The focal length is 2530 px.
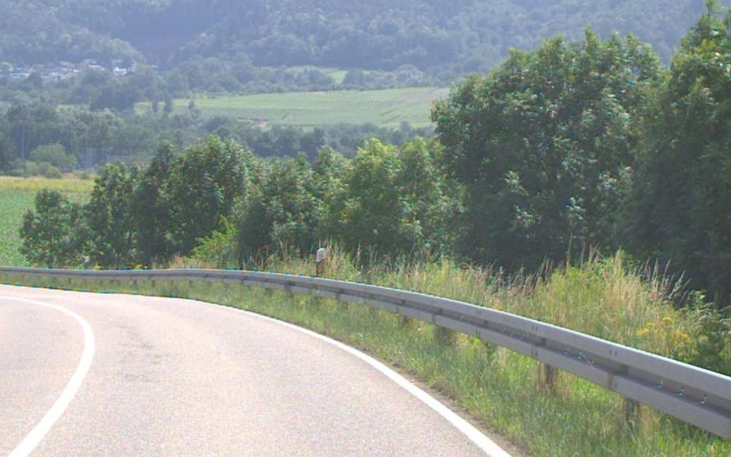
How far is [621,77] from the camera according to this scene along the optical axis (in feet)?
158

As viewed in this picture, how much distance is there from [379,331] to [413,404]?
11.3m

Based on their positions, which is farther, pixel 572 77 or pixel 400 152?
pixel 400 152

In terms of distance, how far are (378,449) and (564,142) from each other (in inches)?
1220

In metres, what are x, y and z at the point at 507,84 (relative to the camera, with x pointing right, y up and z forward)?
(2.73, 2.74, 48.52)

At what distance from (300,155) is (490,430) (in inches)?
2426

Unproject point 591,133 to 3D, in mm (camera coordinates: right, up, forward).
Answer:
(4226, 1764, 47549)

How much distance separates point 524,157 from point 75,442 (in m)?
30.0

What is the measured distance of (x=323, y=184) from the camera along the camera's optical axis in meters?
78.8

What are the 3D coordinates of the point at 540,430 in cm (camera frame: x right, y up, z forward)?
(120, -138, 1734)

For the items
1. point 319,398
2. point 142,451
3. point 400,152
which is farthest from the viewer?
point 400,152

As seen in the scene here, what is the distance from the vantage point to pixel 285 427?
62.5 ft

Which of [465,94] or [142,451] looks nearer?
[142,451]

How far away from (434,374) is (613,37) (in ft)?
80.6

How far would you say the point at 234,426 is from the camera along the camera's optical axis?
63.2 feet

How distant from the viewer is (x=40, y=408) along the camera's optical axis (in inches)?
855

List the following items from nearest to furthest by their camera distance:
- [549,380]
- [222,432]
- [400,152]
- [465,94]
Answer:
1. [222,432]
2. [549,380]
3. [465,94]
4. [400,152]

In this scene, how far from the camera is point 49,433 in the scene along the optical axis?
18.8m

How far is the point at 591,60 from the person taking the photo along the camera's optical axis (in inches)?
1897

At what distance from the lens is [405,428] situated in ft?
61.5

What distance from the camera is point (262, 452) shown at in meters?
16.9

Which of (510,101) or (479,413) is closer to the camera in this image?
(479,413)

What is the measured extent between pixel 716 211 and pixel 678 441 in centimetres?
1764
